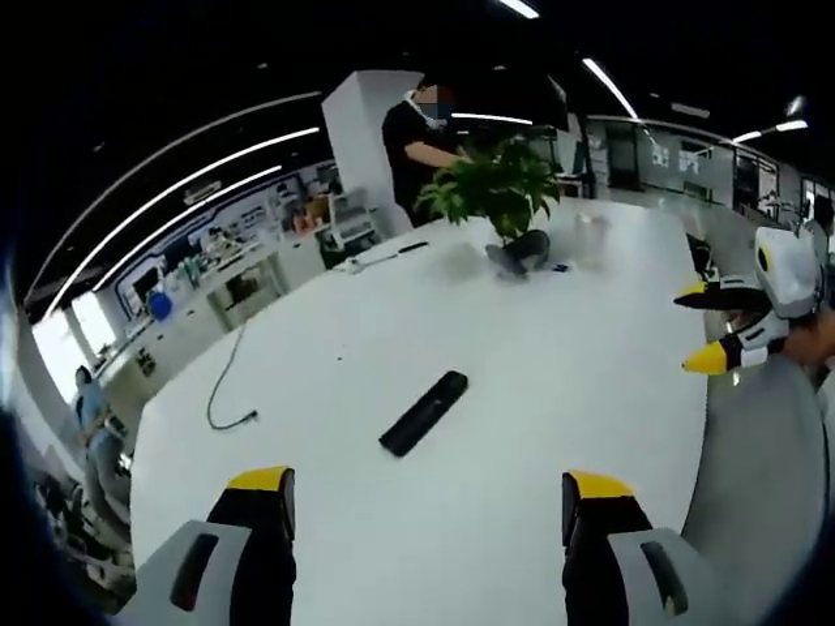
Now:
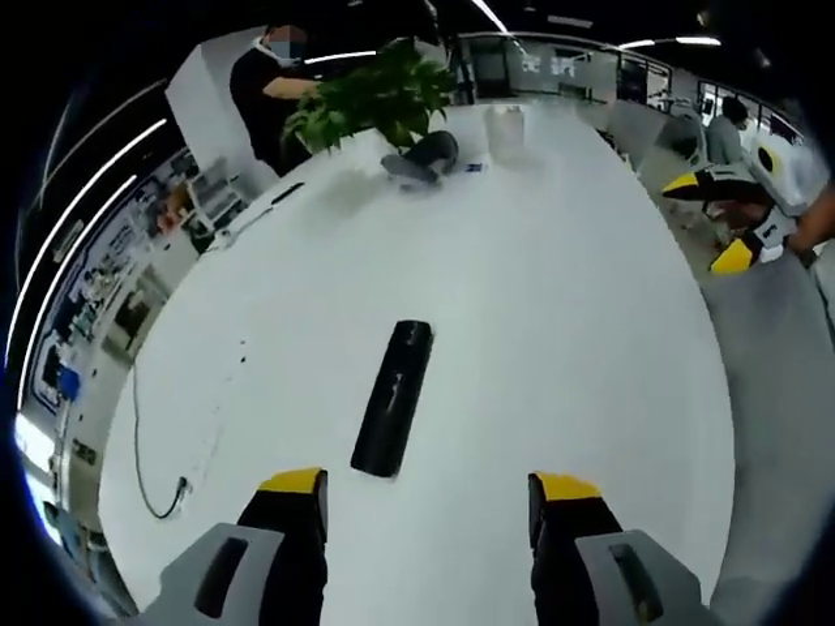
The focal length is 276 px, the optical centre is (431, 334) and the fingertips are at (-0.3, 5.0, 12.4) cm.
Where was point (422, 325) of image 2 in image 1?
[463, 377]
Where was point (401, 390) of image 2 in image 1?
[435, 409]
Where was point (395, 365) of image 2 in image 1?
[437, 395]
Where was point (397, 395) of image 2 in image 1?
[431, 411]
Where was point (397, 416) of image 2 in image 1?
[424, 422]
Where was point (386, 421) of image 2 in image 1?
[418, 423]
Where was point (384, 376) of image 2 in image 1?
[427, 398]
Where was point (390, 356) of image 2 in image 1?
[436, 388]
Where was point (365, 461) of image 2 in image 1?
[391, 441]
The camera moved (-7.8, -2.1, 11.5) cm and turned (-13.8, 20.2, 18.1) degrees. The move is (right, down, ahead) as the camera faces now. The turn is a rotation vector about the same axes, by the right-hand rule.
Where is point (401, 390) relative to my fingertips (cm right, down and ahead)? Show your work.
Match in image 1: (435, 409)
Lens distortion: small
Corrected for the turn = (435, 409) rotated by (13.8, -20.2, -18.1) degrees = (350, 354)
Shift in x = 350 - 401 = -51 px
Pixels from centre = 350 - 431 = -81 px
Depth = (focal length * move right - pixels from centre * move ahead) / shift = (276 * (-7.8) - (-81) * 11.5) / (-51) = (-2152.8 - (-931.5)) / (-51) = -1221.3 / (-51) = 23.9 cm
Right of the camera = (x - centre x) * depth / focal length = (401 - 431) * 23.9 / 276 = -2.6 cm
Down from the camera = (y - centre y) * depth / focal length = (390 - 334) * 23.9 / 276 = 4.8 cm
From the fingertips = (right, down, depth) - fingertips = (-2.6, 4.8, 23.9) - (-0.3, 5.0, 12.4) = (-2.3, -0.2, 11.5) cm
Between the fingers? no
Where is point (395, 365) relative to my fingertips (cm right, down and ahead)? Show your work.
Match in image 1: (437, 395)
Lens distortion: small
Corrected for the turn = (437, 395) rotated by (13.8, -20.2, -18.1) degrees = (347, 340)
Shift in x = 347 - 395 = -48 px
Pixels from centre = 347 - 431 = -84 px
Depth = (focal length * move right - pixels from centre * move ahead) / shift = (276 * (-7.8) - (-84) * 11.5) / (-48) = (-2152.8 - (-966)) / (-48) = -1186.8 / (-48) = 24.7 cm
Right of the camera = (x - centre x) * depth / focal length = (395 - 431) * 24.7 / 276 = -3.2 cm
Down from the camera = (y - centre y) * depth / focal length = (365 - 334) * 24.7 / 276 = 2.8 cm
From the fingertips = (right, down, depth) - fingertips = (-3.2, 2.8, 24.7) - (-0.3, 5.0, 12.4) = (-2.9, -2.2, 12.3) cm
Between the fingers? no
